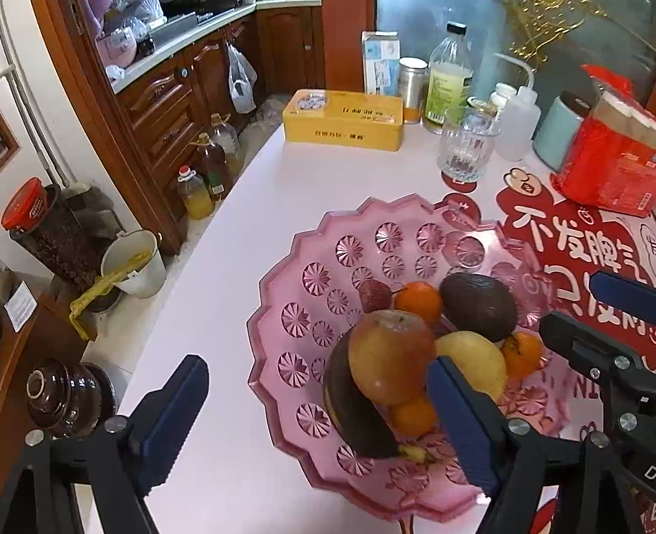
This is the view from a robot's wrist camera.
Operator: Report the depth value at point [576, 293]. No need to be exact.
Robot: 0.31 m
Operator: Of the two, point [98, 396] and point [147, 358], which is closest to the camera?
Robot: point [147, 358]
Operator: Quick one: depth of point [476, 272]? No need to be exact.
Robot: 0.29 m
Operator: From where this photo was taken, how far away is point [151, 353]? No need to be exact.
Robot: 0.28 m
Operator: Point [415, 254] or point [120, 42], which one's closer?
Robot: point [415, 254]
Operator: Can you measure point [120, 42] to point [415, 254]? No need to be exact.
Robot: 1.20 m
